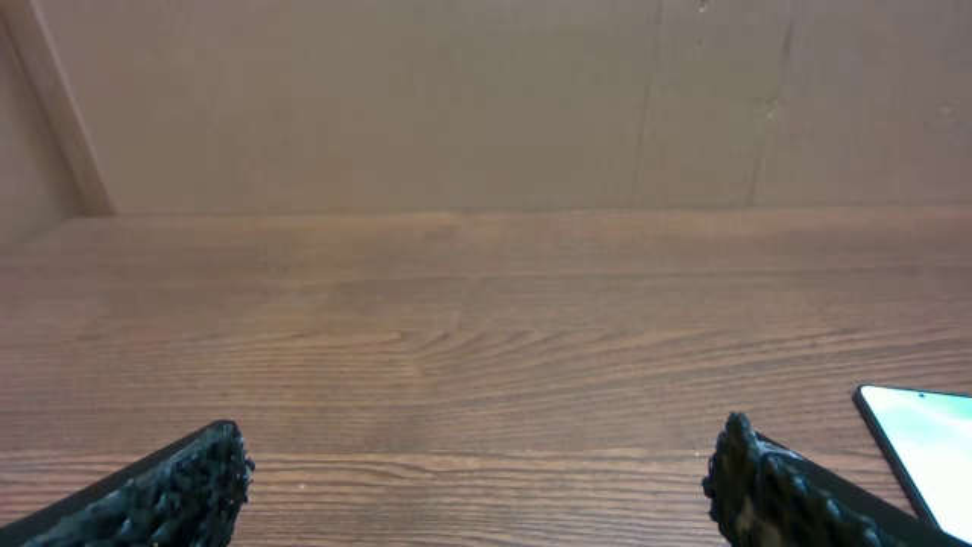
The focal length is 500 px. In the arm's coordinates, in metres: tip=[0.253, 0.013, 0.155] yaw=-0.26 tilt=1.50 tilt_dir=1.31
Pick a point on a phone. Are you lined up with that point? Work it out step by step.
Phone: at (919, 420)
Spot straight below the gripper: below the picture
Gap right in the picture: about 0.264 m
Gap up in the picture: about 0.152 m
Picture right, in the arm's axes = (cos(yaw), sin(yaw)) = (cos(-0.26), sin(-0.26)) = (0.966, -0.257)
Picture up, in the arm's axes = (-sin(yaw), cos(yaw)) = (0.257, 0.966)
Move = gap right * picture right + gap up * picture up = 0.264 * (0.966, -0.257) + 0.152 * (0.257, 0.966) = (0.294, 0.079) m
New position = tip + move = (0.253, 0.013) + (0.294, 0.079) = (0.547, 0.092) m
Length of the move = sqrt(0.294^2 + 0.079^2) = 0.304 m
Lined up (within 0.02 m)? 0.304 >= 0.02, so no
